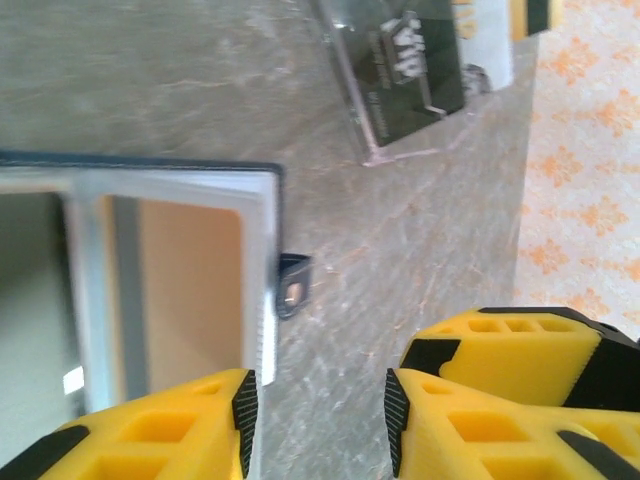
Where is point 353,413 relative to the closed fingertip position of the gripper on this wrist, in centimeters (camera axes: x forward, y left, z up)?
(17.6, -2.5, -8.4)

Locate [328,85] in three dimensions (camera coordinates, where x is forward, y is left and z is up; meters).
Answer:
(0.196, -0.007, 0.078)

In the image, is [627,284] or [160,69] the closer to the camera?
[160,69]

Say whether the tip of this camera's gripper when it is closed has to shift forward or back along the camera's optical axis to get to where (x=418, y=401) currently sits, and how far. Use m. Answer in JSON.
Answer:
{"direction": "back", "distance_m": 0.021}

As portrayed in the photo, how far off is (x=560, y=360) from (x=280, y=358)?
123mm

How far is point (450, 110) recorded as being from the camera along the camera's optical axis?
0.707ft

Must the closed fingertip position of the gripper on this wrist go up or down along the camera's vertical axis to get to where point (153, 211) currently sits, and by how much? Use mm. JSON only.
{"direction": "up", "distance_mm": 44}

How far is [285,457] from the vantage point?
217 millimetres

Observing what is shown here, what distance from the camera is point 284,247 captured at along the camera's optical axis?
0.622 feet

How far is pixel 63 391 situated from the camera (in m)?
0.111

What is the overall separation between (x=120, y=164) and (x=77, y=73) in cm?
2.7

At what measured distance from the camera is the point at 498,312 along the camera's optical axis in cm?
14.9

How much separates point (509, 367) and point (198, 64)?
5.93 inches

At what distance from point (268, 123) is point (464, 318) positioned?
11.2cm

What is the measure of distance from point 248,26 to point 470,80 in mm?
132

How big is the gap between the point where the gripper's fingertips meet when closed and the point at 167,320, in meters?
0.062

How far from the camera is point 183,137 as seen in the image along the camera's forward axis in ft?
0.457

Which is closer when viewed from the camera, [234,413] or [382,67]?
[234,413]

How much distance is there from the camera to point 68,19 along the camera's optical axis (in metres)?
0.107

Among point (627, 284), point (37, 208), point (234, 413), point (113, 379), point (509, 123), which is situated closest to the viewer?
point (234, 413)

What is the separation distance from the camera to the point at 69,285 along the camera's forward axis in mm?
108

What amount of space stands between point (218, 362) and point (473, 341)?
9.4 cm

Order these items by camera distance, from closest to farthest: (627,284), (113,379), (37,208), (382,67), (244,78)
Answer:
(37,208)
(113,379)
(244,78)
(382,67)
(627,284)

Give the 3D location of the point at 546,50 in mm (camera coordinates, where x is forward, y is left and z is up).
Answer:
(542, -322, 265)

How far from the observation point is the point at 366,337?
0.267m

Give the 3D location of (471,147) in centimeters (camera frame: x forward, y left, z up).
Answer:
(36.9, -14.7, 8.8)
